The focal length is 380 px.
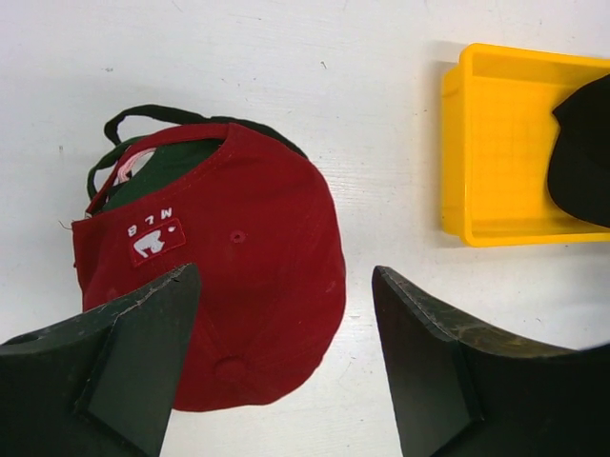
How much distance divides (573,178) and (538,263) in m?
0.13

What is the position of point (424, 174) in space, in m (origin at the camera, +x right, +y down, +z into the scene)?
(0.172, -0.078, 0.507)

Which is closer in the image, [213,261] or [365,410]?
[213,261]

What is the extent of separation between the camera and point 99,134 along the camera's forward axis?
40.3cm

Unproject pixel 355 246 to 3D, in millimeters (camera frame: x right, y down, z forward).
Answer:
(75, 18, 486)

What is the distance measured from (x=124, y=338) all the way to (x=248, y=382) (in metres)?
0.15

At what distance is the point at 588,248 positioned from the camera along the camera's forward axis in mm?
590

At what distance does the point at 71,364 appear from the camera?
69mm

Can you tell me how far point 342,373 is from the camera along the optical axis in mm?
489

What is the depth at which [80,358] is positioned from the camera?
0.07 m

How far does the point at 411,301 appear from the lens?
0.10 metres

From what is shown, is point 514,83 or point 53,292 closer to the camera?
point 53,292

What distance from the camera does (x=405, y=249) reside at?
0.51 metres

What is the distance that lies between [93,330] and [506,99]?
23.99 inches

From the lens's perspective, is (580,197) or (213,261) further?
(580,197)

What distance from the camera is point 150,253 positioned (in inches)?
7.95

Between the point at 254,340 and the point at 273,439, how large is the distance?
1.058 feet

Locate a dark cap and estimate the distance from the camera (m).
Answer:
[172, 157], 0.228 m
